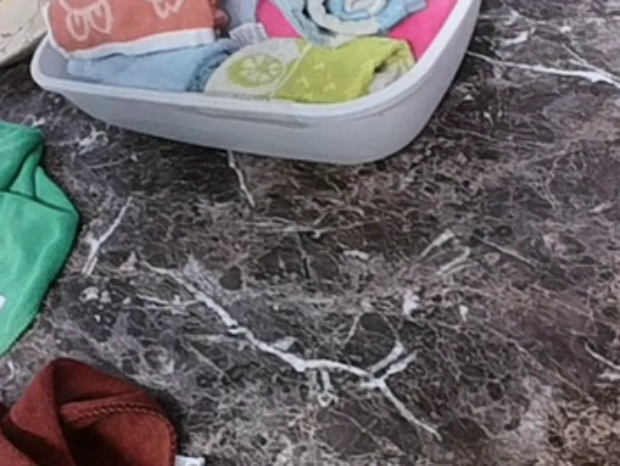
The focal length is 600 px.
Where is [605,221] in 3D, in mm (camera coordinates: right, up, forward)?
(170, 6, 319)

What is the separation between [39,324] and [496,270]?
316mm

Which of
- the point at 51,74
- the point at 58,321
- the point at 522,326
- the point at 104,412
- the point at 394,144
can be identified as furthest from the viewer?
the point at 51,74

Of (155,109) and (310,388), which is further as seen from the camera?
(155,109)

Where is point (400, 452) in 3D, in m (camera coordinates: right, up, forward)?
(0.046, -0.112, 0.289)

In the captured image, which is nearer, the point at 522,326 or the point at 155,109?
the point at 522,326

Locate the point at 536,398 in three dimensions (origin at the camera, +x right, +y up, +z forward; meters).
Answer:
(0.114, -0.084, 0.281)

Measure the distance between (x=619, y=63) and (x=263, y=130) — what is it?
0.829ft

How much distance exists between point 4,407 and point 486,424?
0.307 meters

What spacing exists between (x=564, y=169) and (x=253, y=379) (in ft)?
0.739

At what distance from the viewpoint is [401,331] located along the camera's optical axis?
1.062ft

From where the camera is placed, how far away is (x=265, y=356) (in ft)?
1.118

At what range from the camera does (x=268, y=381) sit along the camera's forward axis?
33.2 cm

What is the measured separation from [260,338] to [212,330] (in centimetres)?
3.3

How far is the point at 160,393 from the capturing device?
1.140 ft

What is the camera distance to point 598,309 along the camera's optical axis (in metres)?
0.294

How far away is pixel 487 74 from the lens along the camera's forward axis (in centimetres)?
40.3

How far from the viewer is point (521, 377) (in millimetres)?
289

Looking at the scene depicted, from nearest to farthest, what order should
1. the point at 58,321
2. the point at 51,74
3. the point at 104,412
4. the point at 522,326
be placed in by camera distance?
the point at 522,326, the point at 104,412, the point at 58,321, the point at 51,74

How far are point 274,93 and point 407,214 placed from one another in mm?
111

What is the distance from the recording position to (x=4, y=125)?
0.546 meters

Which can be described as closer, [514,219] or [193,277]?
[514,219]

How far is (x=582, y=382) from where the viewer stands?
0.277 meters
